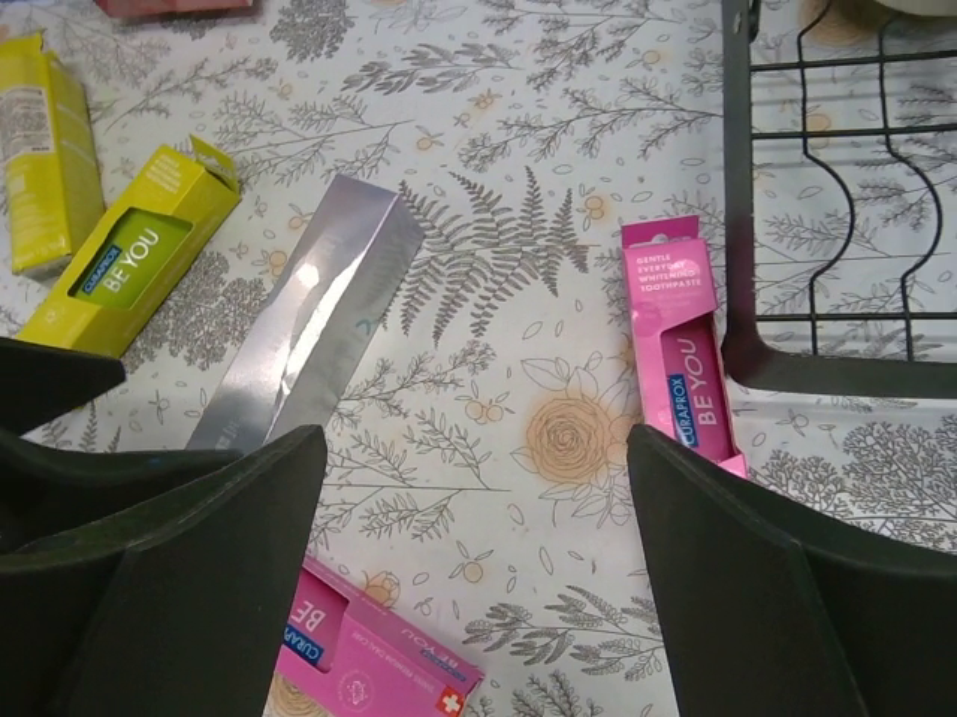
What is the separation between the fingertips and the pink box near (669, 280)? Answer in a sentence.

The separation between the fingertips and the pink box near (669, 280) measures 5.8 in.

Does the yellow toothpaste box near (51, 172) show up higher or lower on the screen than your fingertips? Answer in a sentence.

The yellow toothpaste box near (51, 172) is higher in the photo.

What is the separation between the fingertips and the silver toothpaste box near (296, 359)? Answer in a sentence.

The separation between the fingertips and the silver toothpaste box near (296, 359) measures 6.0 in.

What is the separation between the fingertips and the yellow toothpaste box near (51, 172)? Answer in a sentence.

The separation between the fingertips and the yellow toothpaste box near (51, 172) measures 13.7 in.

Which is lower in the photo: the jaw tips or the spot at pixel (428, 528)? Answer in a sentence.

In the photo, the spot at pixel (428, 528) appears lower than the jaw tips.

